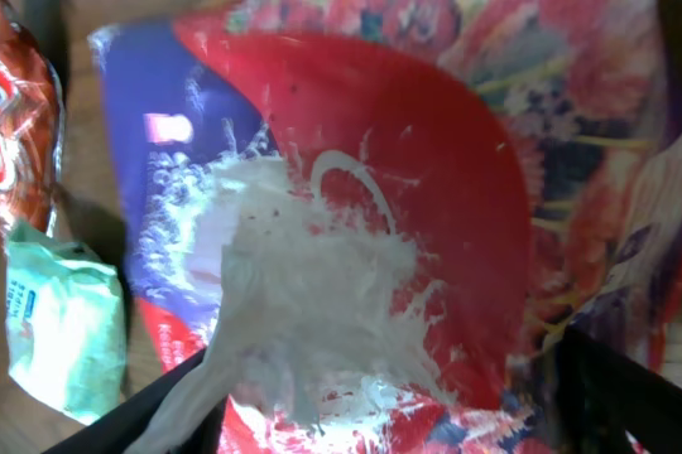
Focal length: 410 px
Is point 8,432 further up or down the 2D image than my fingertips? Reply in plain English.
Point 8,432 is further down in the 2D image.
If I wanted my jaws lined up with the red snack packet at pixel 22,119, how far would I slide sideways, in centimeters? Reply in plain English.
To line the gripper up with the red snack packet at pixel 22,119, it needs to move 17.3 cm left.
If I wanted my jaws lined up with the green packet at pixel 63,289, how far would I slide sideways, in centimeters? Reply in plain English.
To line the gripper up with the green packet at pixel 63,289, it needs to move 15.2 cm left.
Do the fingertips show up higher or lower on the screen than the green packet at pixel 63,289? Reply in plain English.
In the shot, the fingertips appear lower than the green packet at pixel 63,289.
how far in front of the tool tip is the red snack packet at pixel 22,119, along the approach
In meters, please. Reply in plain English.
The red snack packet at pixel 22,119 lies ahead of the gripper tips, along the gripper axis, by 0.126 m.
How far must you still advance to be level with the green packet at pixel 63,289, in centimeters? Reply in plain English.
In the gripper's forward direction, the gap from the tips to the green packet at pixel 63,289 measures 9.1 cm.
